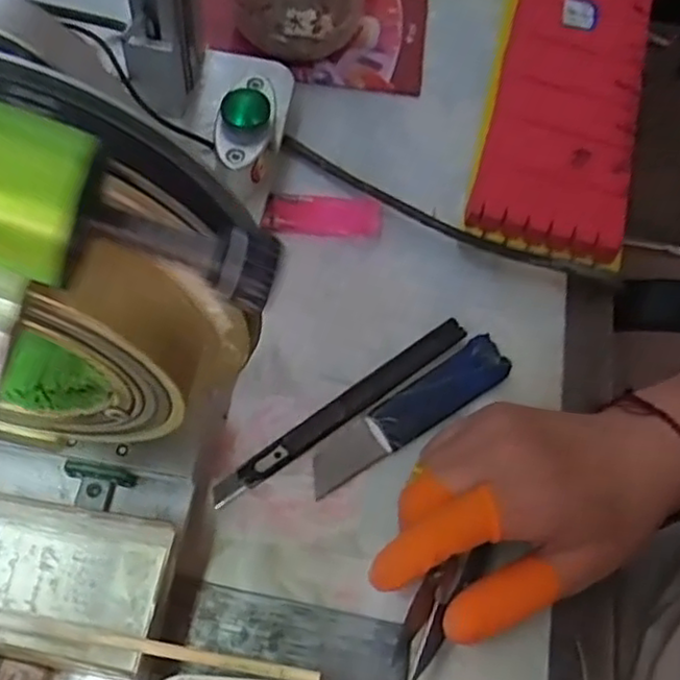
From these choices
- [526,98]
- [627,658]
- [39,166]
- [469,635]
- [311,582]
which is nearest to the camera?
[39,166]

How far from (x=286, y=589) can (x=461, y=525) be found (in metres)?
0.084

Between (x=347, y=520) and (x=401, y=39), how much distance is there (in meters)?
0.289

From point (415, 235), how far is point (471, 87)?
0.398 ft

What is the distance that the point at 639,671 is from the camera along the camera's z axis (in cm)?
33.1

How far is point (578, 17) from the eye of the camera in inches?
16.52

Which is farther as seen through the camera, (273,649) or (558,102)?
(558,102)

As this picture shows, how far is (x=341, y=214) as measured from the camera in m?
0.378

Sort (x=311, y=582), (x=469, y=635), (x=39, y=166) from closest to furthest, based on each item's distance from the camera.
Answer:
1. (x=39, y=166)
2. (x=469, y=635)
3. (x=311, y=582)

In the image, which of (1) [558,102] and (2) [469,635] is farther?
(1) [558,102]

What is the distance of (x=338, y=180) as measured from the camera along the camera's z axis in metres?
0.387

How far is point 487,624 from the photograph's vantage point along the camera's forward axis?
268 mm

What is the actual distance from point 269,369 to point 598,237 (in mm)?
170

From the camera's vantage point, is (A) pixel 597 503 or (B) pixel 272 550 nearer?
(A) pixel 597 503

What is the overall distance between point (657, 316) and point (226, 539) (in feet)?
1.009

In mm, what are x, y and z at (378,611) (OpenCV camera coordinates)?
(15, 112, 292)

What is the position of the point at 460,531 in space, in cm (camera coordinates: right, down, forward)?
(4.3, 6.9, 26.0)

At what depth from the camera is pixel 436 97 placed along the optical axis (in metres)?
0.431

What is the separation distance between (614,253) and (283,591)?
0.223 metres

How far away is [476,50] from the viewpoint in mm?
454

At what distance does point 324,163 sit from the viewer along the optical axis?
392 millimetres

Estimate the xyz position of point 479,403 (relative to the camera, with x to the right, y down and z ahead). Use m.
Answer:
(0.064, 0.030, 0.337)

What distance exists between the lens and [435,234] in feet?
1.223
